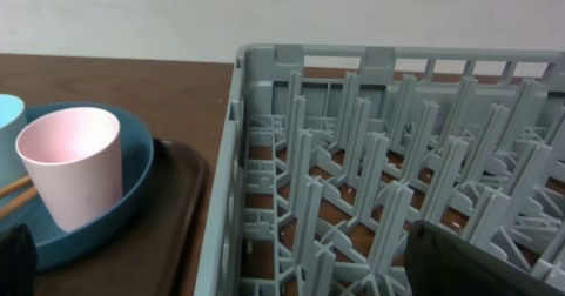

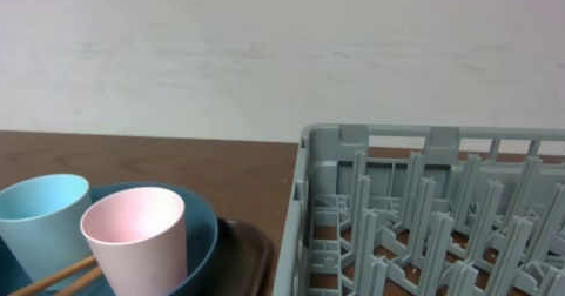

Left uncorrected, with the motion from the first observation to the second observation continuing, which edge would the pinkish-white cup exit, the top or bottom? bottom
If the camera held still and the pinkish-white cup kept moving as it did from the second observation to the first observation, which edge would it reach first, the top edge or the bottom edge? the top edge
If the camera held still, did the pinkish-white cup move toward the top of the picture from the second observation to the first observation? yes
